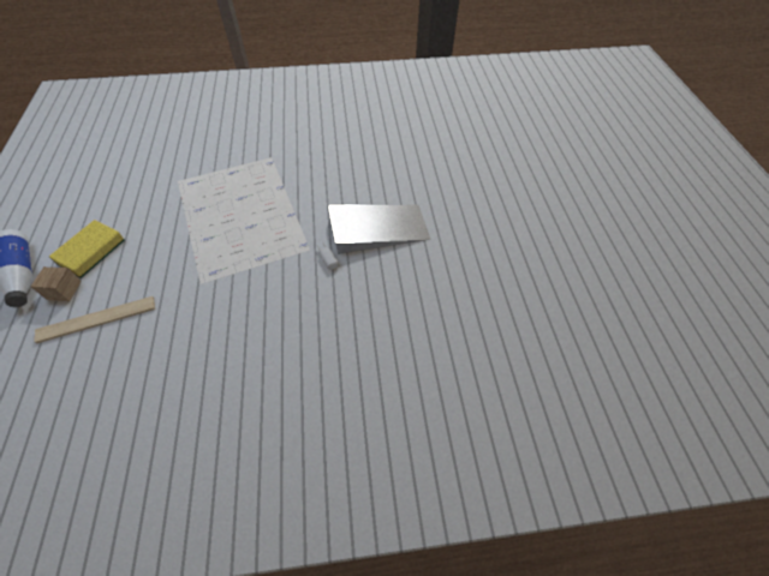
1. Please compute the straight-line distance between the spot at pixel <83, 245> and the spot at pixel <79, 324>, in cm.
16.5
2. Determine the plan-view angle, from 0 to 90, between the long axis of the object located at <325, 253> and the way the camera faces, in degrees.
30
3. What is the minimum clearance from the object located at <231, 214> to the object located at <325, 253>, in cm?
1.5
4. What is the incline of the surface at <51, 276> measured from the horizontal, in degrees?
0
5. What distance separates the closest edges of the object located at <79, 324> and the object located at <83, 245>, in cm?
9.1
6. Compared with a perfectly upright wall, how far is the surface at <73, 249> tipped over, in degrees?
90
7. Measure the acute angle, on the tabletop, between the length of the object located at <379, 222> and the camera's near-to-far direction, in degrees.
77
